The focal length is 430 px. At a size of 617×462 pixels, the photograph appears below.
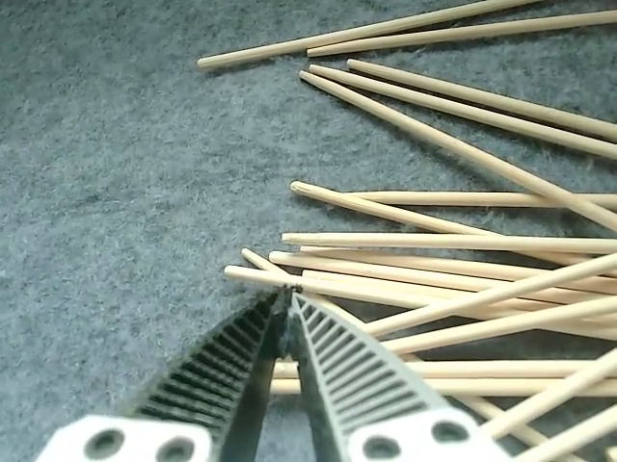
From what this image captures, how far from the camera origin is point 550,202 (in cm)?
16.9

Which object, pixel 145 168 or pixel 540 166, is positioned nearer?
pixel 540 166

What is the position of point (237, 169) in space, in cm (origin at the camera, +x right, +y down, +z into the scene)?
(-3.5, -3.0, 21.6)

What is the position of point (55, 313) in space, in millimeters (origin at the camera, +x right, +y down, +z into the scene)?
(-120, 40, 208)

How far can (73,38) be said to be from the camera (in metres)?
0.287

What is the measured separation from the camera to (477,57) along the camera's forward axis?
0.211 meters

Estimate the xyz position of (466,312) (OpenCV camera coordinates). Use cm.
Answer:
(5.7, 3.0, 15.9)

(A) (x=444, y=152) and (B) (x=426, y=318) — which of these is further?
(A) (x=444, y=152)

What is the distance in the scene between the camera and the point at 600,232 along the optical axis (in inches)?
6.55

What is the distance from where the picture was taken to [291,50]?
235mm

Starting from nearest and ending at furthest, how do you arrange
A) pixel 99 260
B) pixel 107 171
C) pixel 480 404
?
1. pixel 480 404
2. pixel 99 260
3. pixel 107 171

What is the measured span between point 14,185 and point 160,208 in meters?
0.098

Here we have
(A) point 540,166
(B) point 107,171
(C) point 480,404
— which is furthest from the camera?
(B) point 107,171

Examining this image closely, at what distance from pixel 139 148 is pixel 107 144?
21 mm

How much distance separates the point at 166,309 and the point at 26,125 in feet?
0.529

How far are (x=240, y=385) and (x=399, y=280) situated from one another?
0.097 m

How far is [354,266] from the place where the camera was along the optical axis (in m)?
0.179

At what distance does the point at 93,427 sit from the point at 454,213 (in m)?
0.151

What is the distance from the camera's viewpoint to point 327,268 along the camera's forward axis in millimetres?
182

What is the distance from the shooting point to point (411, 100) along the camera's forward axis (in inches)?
8.12

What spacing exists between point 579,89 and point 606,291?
0.093 meters

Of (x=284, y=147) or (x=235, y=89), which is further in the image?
(x=235, y=89)

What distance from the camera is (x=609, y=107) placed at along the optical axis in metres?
0.185
